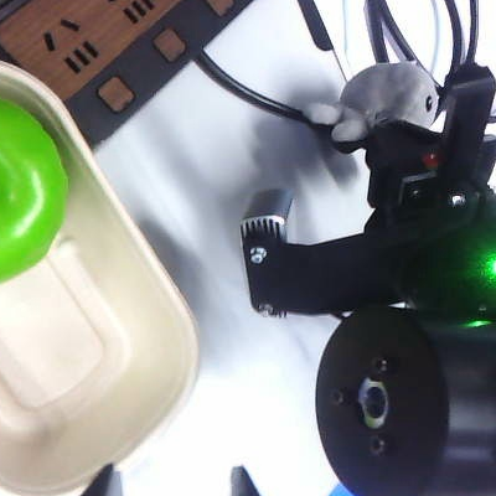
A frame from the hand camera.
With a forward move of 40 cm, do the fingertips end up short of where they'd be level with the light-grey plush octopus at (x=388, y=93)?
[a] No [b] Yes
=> a
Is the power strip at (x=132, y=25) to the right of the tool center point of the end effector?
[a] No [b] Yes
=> a
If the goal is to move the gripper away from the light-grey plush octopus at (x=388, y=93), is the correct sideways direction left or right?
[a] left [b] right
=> a
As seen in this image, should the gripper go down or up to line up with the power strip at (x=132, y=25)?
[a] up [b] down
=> a
